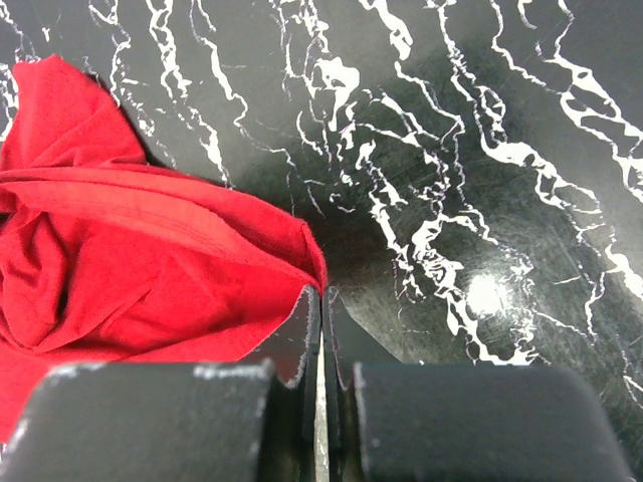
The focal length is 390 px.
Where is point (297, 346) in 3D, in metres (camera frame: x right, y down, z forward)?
(-0.006, 0.023, 0.090)

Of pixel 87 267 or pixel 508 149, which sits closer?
pixel 508 149

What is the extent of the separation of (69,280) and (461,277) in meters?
0.36

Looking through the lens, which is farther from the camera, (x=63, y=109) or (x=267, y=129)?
(x=63, y=109)

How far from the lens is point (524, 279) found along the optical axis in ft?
0.89

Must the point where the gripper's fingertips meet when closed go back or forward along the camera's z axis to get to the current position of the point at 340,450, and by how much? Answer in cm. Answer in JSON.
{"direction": "back", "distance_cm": 8.7}

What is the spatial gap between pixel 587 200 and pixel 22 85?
1.715ft

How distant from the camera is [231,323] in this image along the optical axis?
0.34m

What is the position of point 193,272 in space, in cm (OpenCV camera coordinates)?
(-11.4, 2.4, 33.9)

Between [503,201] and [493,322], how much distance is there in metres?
0.09

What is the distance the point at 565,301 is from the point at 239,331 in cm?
24.7

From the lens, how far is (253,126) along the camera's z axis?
1.094ft

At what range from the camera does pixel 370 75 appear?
11.83 inches

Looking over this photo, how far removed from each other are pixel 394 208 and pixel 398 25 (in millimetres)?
137

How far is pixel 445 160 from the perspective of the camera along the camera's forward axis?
0.934 feet

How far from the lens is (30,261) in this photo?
0.37 metres

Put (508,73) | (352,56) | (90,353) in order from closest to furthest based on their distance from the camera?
(508,73)
(352,56)
(90,353)

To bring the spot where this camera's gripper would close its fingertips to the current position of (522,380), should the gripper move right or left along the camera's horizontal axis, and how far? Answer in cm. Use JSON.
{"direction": "right", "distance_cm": 1.9}

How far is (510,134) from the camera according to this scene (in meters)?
0.27

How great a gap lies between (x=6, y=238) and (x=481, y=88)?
1.416 feet

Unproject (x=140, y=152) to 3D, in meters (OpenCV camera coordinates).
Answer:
(-0.174, -0.088, 0.367)

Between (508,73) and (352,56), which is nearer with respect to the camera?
(508,73)

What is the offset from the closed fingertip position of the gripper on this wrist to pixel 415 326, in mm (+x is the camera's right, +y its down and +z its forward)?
(69, 42, 146)

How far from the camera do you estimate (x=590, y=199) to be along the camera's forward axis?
0.26 meters

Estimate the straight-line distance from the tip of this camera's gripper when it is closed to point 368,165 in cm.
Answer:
17.7

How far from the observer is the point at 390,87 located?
29.6 centimetres

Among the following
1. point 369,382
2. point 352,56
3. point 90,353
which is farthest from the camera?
point 90,353
